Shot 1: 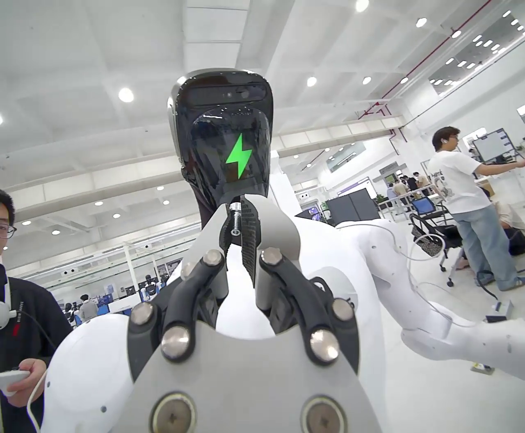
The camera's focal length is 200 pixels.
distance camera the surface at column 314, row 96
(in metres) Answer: 5.3 m
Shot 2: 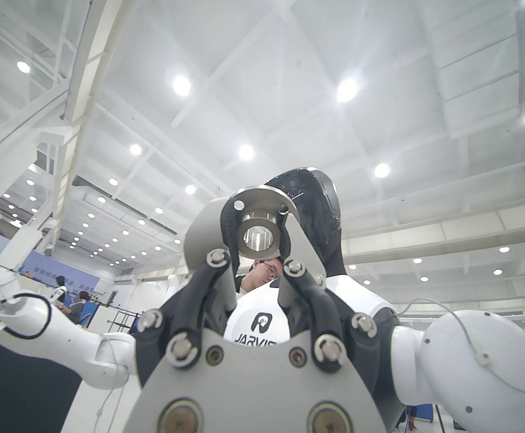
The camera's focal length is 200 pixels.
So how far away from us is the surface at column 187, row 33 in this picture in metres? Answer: 2.2 m
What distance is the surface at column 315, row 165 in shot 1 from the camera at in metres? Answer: 6.9 m
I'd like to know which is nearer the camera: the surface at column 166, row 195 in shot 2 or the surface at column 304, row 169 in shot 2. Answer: the surface at column 304, row 169 in shot 2
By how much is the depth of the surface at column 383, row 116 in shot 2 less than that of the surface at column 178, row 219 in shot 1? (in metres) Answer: 4.0 m
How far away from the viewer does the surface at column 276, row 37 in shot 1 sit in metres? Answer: 3.5 m
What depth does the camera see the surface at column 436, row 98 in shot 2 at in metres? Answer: 2.3 m
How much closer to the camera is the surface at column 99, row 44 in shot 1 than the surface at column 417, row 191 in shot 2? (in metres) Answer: 0.6 m
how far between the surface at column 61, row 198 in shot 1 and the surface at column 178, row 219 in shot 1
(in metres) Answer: 3.1 m
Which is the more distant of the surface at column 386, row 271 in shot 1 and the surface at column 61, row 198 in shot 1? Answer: the surface at column 61, row 198 in shot 1
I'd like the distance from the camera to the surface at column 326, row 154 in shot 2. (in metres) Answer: 3.3 m
